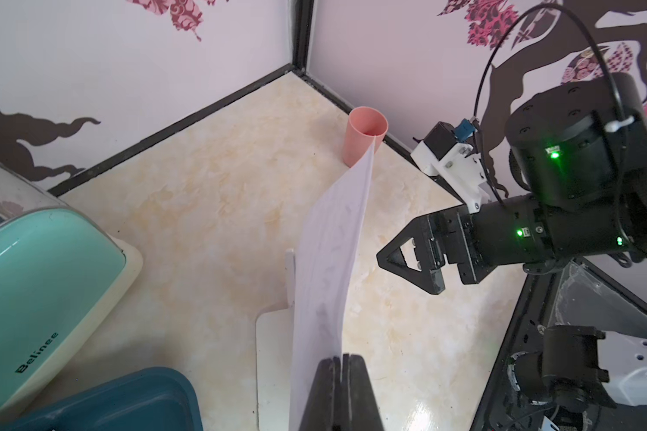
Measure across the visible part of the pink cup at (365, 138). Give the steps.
True size ≈ 7.1 cm
Opposite edges: (345, 134), (381, 141)
Size in the image = √((381 − 345)² + (141 − 134)²) = 37 px
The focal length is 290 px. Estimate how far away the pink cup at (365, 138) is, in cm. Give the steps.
Depth = focal length × true size / size in the image = 290 × 7.1 / 37 = 55.6 cm
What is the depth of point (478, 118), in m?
0.602
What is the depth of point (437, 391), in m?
0.443
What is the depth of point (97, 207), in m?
0.472
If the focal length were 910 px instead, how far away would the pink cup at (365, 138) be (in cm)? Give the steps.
Depth = focal length × true size / size in the image = 910 × 7.1 / 37 = 174.6 cm
